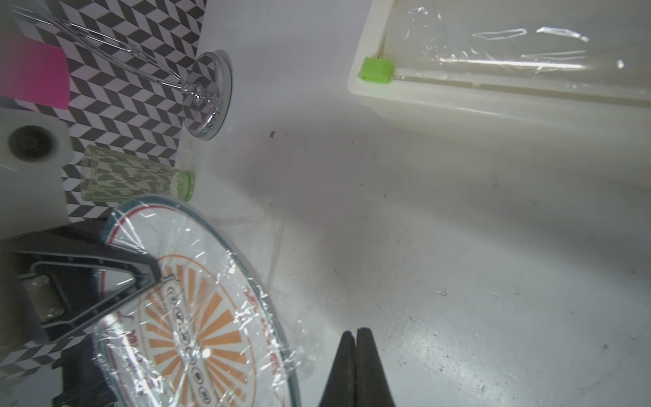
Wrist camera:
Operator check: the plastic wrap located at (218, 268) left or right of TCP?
left
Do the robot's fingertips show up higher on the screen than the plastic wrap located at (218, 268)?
no
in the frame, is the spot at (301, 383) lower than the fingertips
yes
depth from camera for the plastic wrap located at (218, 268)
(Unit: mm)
roughly 131 millimeters
